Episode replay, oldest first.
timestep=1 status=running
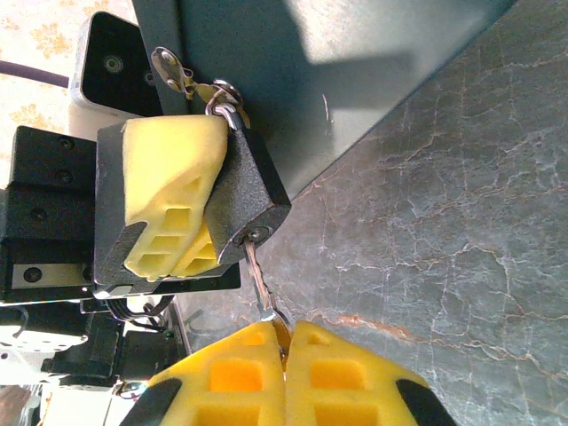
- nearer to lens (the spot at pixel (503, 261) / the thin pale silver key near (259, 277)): the thin pale silver key near (259, 277)
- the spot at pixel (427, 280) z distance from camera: 15.5 cm
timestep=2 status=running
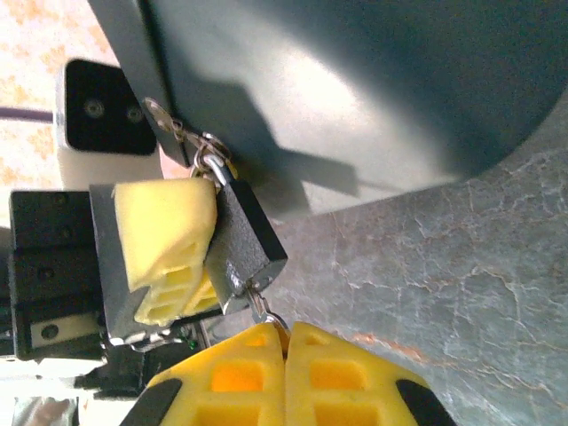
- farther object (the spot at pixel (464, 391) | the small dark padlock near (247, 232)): the spot at pixel (464, 391)
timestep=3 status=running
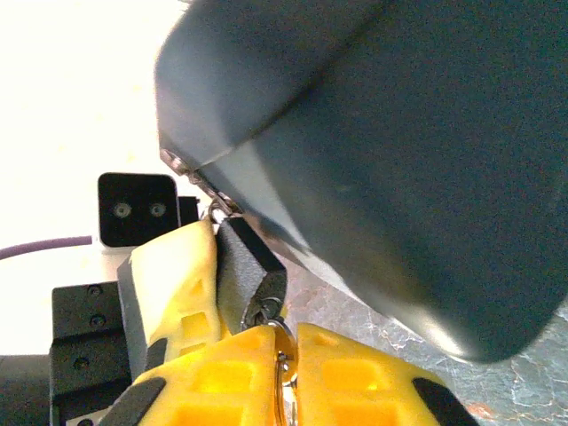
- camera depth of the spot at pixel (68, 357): 14.1 cm
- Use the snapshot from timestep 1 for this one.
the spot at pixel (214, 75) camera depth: 11.5 cm
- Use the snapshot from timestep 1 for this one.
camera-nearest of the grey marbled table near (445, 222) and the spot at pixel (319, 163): the spot at pixel (319, 163)
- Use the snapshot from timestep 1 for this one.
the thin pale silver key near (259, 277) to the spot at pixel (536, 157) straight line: 11.0 cm
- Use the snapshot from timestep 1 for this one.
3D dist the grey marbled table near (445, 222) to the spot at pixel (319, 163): 8.1 cm
